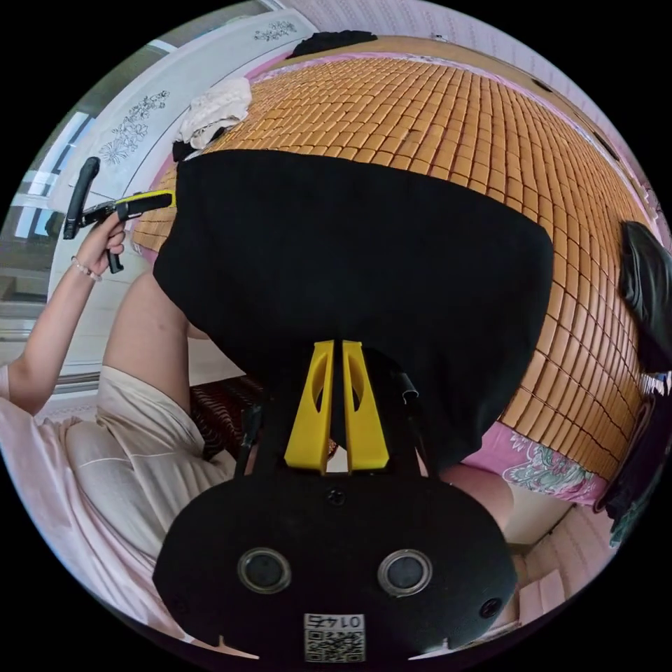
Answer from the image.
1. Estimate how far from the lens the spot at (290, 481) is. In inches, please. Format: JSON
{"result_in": 1.8}
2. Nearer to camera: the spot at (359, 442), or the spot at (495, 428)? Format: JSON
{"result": "spot at (359, 442)"}
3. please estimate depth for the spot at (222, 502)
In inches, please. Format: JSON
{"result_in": 1.5}
